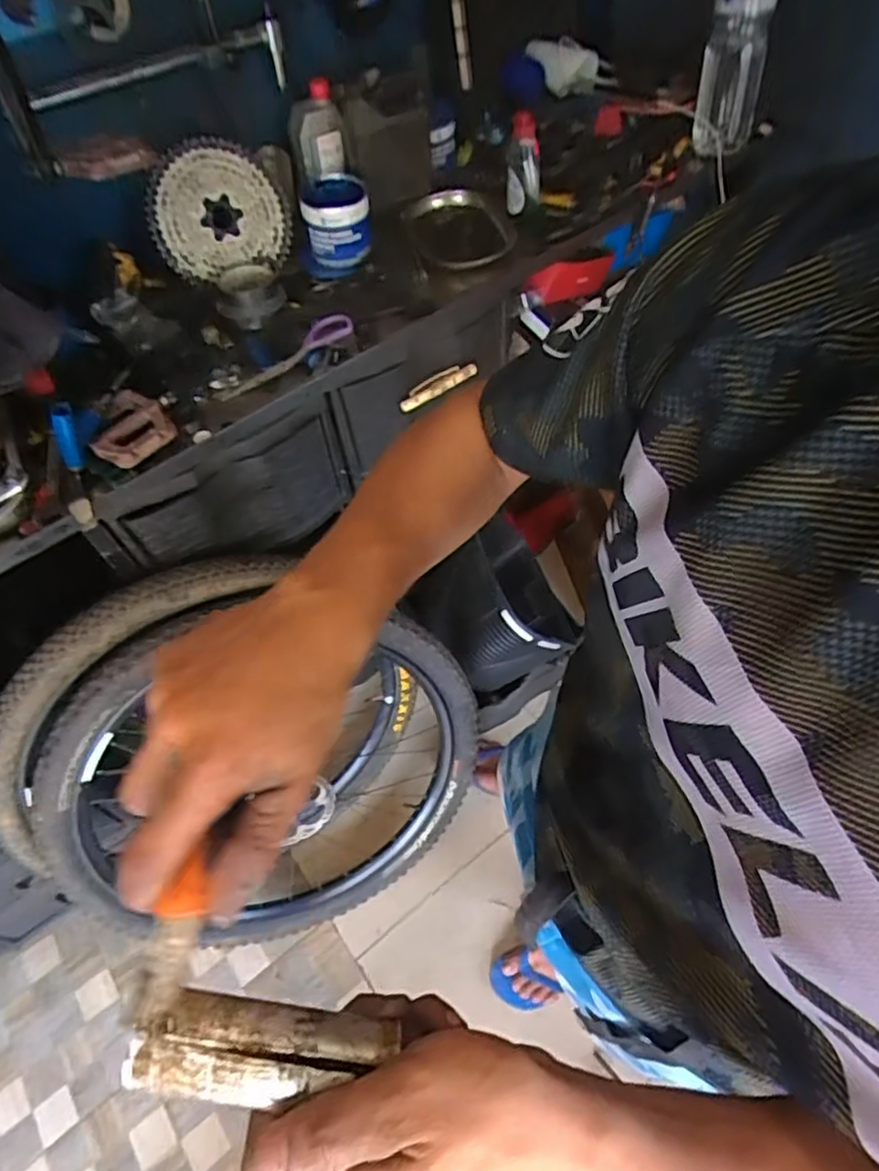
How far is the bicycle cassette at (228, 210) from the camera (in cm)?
99.5
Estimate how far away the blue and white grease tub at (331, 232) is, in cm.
103.9
